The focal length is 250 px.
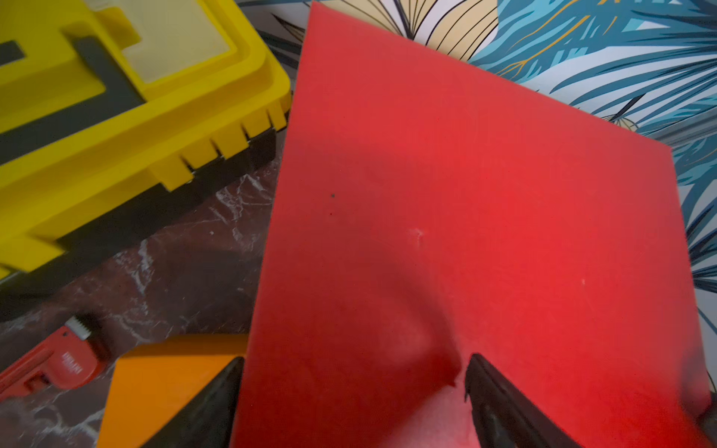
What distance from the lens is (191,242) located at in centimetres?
32.5

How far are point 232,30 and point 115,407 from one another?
0.288 meters

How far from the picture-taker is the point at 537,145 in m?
0.149

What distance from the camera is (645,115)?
1.619 feet

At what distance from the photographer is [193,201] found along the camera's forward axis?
1.032 feet

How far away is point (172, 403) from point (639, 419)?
0.963ft

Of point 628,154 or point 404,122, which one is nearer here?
point 404,122

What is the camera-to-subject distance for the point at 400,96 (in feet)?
0.424

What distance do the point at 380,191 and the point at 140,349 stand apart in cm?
24.2

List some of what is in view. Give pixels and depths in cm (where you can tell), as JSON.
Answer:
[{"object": "yellow plastic toolbox", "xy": [135, 117], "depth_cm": 17.3}, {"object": "red pipe wrench", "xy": [58, 364]}, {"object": "red box", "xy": [465, 193], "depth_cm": 12.5}]

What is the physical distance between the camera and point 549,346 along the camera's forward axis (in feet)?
0.384

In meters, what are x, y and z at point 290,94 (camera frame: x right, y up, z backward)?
(-0.065, 0.116, -0.242)

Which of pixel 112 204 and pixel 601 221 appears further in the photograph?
pixel 112 204

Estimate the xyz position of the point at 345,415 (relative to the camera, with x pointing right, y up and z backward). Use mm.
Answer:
(-4, -63, -88)

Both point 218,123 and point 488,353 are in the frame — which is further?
point 218,123

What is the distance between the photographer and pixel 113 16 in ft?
0.604

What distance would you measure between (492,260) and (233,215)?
1.077 ft

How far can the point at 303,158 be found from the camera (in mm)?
107
